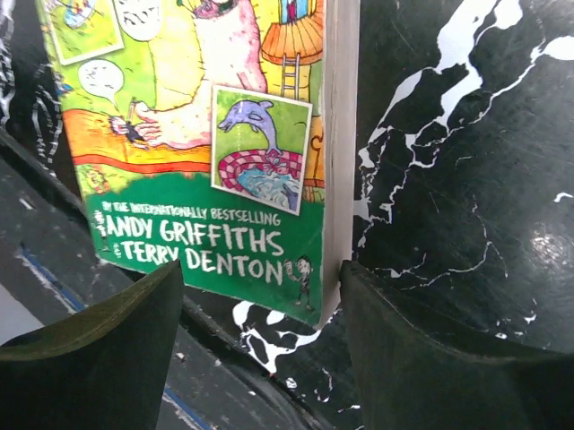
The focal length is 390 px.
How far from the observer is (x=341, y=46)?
12.1 cm

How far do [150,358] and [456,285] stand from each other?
0.113m

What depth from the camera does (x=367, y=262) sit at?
16.2 centimetres

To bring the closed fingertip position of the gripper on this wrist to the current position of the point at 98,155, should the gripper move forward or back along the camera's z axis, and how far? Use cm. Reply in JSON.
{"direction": "forward", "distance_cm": 2.2}

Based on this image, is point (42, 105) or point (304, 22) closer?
point (304, 22)

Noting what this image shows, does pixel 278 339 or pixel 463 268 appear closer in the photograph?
pixel 463 268

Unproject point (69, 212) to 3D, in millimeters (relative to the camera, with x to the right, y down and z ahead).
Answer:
(-140, -1, 242)

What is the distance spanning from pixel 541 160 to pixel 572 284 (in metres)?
0.044

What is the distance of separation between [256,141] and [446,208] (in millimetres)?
71

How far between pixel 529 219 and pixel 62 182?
0.238 metres

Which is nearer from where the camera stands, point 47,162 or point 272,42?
point 272,42

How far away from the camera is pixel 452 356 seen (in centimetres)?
6.2

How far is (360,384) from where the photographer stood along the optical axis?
0.117 m

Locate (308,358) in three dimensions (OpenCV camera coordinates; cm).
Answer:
(1.1, 7.3, 19.6)

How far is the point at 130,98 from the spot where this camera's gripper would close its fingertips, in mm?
80

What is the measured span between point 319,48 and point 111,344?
95mm

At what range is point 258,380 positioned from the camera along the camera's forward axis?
0.224 metres

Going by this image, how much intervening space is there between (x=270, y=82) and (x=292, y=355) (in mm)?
137

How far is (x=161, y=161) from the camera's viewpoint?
15.5cm

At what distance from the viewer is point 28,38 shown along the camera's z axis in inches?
7.69

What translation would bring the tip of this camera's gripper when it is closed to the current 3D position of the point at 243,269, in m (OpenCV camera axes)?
(-0.001, 0.003, 0.008)

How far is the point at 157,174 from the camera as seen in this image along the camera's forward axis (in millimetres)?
159

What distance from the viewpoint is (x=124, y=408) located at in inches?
3.32

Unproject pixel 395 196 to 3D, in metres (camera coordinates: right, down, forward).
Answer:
(0.040, -0.007, 0.148)

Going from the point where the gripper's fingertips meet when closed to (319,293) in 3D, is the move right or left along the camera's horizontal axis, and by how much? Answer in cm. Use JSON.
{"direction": "right", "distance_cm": 2.8}

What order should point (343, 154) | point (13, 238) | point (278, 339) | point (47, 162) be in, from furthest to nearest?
point (13, 238)
point (47, 162)
point (278, 339)
point (343, 154)

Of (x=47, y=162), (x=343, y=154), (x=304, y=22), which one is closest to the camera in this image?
(x=304, y=22)
